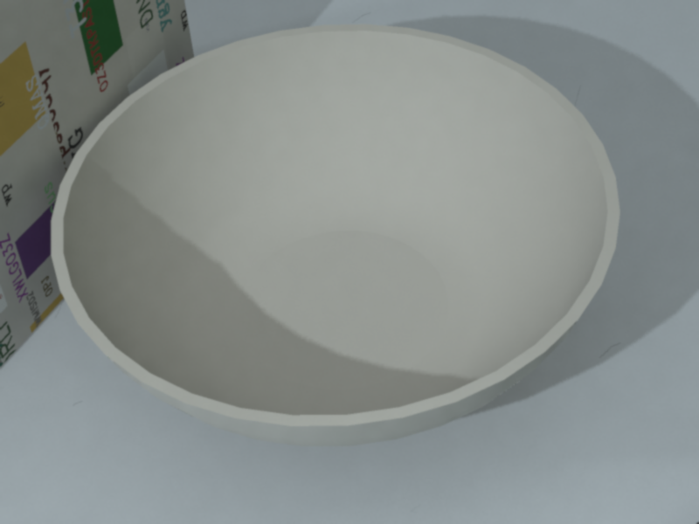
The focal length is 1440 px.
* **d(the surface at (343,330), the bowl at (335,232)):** 4 cm
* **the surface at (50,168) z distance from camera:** 38 cm
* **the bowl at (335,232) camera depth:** 41 cm
